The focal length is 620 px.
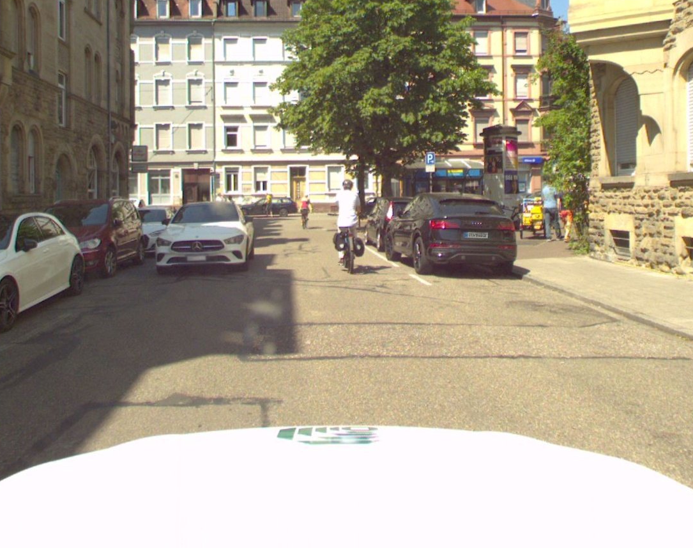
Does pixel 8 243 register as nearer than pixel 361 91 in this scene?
Yes

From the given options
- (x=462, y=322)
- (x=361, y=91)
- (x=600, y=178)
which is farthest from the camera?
(x=361, y=91)

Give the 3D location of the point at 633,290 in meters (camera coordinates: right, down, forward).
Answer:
(4.41, 0.20, 9.94)

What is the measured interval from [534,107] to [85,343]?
50.1 meters

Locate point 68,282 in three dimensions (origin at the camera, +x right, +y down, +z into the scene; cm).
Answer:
(-440, 12, 968)

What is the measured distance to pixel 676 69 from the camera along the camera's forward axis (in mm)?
10911

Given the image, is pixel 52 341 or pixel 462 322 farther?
pixel 462 322

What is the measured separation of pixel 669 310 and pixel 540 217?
1116 cm

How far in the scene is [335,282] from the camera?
1057cm

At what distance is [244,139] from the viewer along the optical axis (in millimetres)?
49177

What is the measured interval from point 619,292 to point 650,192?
3158 millimetres

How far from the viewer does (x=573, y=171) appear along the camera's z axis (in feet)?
47.8

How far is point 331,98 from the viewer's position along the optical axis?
2185 centimetres

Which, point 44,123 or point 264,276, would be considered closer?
point 264,276

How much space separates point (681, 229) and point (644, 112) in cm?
224

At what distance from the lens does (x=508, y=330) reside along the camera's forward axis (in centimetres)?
722

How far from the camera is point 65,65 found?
21.8 m

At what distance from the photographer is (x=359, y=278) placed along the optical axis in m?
11.4

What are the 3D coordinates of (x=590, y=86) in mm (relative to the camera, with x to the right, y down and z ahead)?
(5584, -4279, 14095)

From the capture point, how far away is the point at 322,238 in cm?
2368

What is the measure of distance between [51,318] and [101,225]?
4201 millimetres

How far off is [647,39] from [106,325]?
34.5 feet

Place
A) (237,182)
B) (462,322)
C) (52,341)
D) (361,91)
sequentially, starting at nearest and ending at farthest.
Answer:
1. (52,341)
2. (462,322)
3. (361,91)
4. (237,182)
